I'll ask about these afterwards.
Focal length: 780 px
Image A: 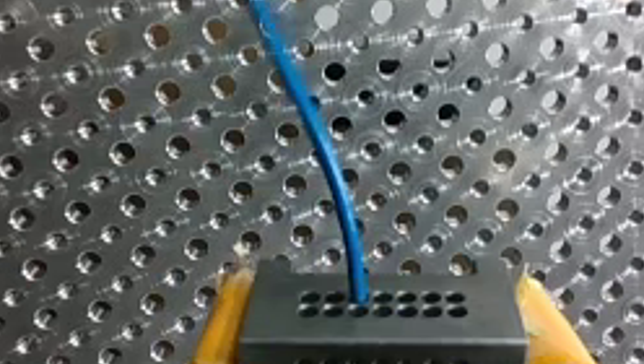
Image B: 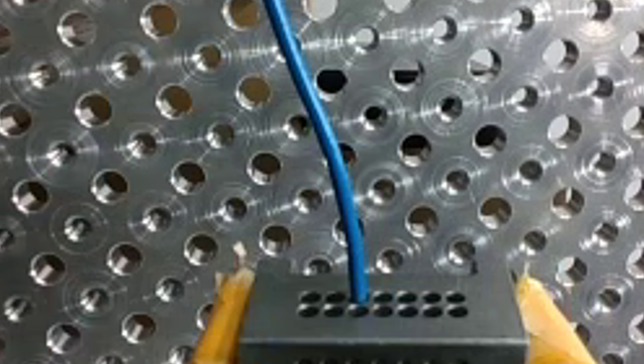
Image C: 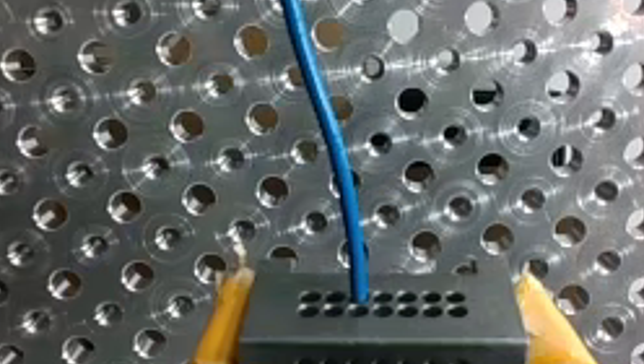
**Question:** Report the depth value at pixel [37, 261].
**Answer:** 22.0 cm

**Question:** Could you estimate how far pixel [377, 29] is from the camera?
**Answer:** 20.2 cm

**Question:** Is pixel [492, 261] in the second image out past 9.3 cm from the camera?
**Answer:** Yes

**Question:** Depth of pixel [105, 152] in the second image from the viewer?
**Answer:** 20.4 cm

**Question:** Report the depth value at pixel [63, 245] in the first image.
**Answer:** 30.0 cm

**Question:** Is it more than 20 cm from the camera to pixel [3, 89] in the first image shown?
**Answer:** Yes

